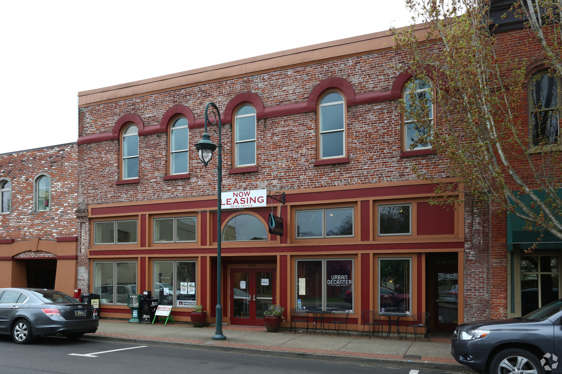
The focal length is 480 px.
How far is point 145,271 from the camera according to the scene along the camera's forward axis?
17047 millimetres

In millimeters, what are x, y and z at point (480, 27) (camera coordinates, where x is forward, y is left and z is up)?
(10984, -4552, 3647)

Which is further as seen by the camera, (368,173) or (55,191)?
(55,191)

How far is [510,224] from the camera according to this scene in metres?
11.5

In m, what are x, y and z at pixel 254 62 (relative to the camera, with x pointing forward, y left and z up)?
(15.84, 0.86, 4.09)

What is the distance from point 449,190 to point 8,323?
11831 millimetres

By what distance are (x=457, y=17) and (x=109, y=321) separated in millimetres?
14892

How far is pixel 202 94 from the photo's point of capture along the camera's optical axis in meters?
16.8

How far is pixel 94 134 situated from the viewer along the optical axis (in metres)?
18.7

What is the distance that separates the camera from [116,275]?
17.8 metres

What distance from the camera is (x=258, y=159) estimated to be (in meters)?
15.6

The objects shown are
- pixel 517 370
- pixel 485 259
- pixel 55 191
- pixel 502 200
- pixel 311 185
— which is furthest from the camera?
pixel 55 191

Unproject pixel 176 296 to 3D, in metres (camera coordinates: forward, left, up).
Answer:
(16.58, 3.61, -3.77)

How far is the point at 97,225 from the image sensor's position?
726 inches

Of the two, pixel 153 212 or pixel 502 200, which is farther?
pixel 153 212

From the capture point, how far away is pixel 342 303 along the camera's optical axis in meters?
14.0

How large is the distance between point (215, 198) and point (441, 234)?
285 inches

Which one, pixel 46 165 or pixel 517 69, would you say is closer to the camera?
pixel 517 69

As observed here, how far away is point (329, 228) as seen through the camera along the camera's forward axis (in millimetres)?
14562

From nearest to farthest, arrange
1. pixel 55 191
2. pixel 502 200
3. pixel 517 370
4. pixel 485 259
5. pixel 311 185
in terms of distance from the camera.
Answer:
1. pixel 517 370
2. pixel 502 200
3. pixel 485 259
4. pixel 311 185
5. pixel 55 191

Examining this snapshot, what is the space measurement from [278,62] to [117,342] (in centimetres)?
965

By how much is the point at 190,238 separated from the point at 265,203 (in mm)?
3351

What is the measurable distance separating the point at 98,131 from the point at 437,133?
13.2m
